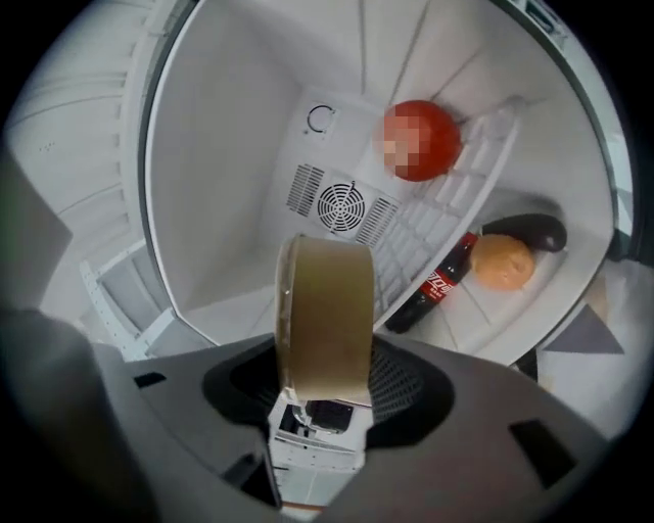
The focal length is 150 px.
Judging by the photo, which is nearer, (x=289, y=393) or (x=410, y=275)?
(x=289, y=393)

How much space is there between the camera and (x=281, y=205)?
0.279m

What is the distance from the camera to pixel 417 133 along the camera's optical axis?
0.311ft

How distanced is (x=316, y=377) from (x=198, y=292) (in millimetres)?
229

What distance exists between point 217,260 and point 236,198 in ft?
0.335

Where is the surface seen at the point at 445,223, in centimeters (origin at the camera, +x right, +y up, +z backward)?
(9.3, 2.8, -10.3)

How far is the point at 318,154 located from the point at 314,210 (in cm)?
9.6

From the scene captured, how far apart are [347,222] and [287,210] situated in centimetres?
11.6

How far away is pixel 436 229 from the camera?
111 millimetres

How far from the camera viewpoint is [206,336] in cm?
17.2

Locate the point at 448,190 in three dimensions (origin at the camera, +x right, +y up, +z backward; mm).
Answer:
(108, 61, -110)

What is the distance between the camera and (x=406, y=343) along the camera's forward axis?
6.7 cm

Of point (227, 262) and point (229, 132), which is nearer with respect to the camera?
point (229, 132)

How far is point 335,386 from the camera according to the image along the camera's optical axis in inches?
2.80

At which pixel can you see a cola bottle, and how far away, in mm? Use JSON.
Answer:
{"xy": [434, 290], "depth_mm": 231}

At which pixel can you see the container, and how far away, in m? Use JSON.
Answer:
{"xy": [325, 317], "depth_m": 0.070}

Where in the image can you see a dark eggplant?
(526, 234)

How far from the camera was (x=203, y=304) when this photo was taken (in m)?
0.199

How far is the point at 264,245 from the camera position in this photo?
322mm

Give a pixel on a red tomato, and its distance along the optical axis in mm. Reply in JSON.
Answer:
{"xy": [421, 140], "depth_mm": 97}

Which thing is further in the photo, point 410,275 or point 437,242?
point 410,275
